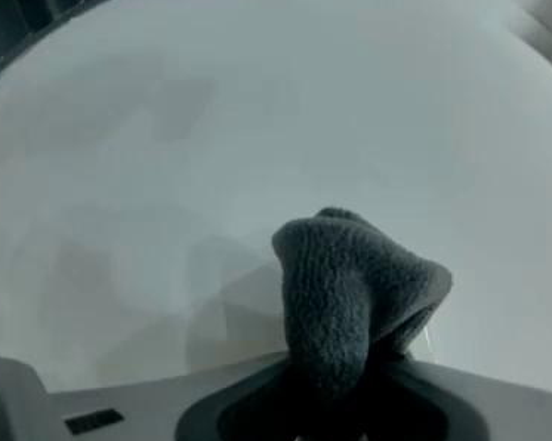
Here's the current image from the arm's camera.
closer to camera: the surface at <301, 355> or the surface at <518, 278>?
surface at <301, 355>
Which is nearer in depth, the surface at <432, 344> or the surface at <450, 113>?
surface at <432, 344>
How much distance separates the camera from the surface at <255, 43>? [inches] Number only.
10.6
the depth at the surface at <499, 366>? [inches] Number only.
3.5
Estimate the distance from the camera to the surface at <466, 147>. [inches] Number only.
7.1
